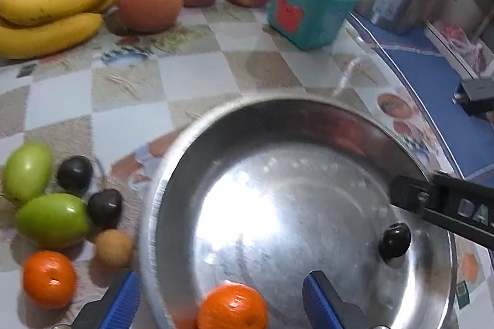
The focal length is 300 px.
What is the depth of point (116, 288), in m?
0.097
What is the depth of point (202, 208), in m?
0.206
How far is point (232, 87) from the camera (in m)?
0.263
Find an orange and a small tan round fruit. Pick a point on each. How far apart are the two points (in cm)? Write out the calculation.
Orange: pixel (233, 313), depth ~ 15.0 cm
Small tan round fruit: pixel (112, 243), depth ~ 17.1 cm
Gap in the image plane ~ 8.0 cm
Depth gap = 17.1 - 15.0 = 2.1 cm
Straight-line distance = sqrt(gap in the image plane**2 + depth gap**2) = sqrt(8.0**2 + 2.1**2) = 8.3 cm
